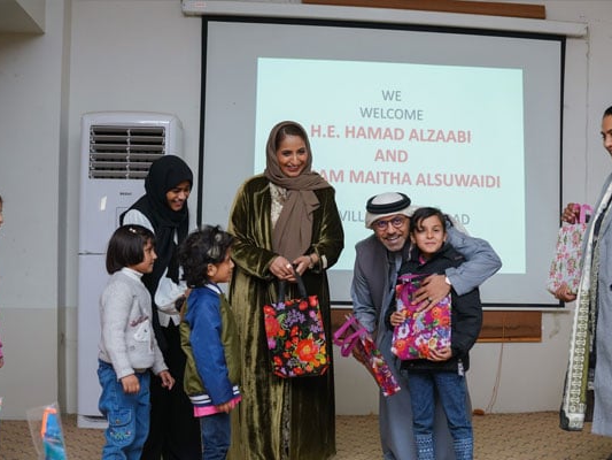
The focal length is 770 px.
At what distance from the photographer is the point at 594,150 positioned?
4.58 meters

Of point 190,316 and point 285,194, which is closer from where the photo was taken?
point 190,316

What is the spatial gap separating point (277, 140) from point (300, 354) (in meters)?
0.88

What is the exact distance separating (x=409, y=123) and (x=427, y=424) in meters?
2.11

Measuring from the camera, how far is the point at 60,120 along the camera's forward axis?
13.9 ft

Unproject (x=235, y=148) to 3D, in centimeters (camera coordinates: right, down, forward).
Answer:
(-39, -45, 432)

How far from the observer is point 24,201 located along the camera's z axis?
4.19 metres

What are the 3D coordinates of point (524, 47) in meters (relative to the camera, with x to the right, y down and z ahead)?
(1.28, -1.07, 4.48)

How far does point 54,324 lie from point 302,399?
1649 mm

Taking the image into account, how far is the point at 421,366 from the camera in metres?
2.74

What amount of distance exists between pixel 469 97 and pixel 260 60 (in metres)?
1.23

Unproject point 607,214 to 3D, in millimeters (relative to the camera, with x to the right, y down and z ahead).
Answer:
(1012, -52, 2555)

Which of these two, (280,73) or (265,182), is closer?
(265,182)

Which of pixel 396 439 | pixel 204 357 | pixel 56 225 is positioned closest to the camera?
pixel 204 357

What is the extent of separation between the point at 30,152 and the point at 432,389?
2583 millimetres

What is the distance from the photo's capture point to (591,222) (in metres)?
2.65

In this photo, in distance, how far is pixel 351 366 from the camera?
438 cm

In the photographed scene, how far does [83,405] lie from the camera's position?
400cm

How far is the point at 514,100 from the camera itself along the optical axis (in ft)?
14.7

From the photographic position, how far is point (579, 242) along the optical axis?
2738 mm

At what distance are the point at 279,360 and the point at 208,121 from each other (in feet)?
5.80

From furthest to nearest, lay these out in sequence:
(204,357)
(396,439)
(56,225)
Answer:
(56,225)
(396,439)
(204,357)

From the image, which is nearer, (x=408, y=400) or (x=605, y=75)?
(x=408, y=400)
